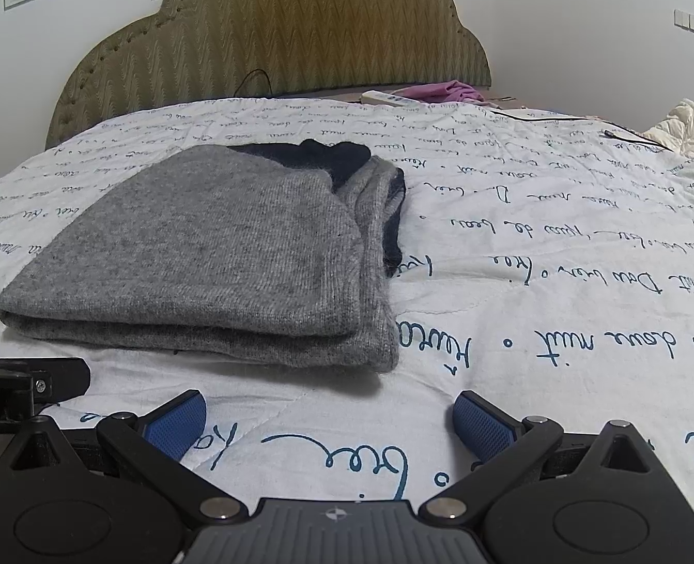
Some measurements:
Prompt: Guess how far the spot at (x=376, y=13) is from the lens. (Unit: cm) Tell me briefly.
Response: 121.3 centimetres or so.

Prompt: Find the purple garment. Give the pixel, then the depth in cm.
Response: (x=448, y=91), 93.3 centimetres

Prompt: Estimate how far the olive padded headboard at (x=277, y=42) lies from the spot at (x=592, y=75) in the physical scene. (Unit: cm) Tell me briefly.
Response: Close to 151.4 centimetres.

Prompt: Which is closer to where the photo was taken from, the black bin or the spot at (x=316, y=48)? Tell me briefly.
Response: I can't answer that: there isn't a black bin in the photo.

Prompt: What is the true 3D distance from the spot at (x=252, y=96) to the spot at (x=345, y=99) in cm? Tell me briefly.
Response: I get 29.1 centimetres.

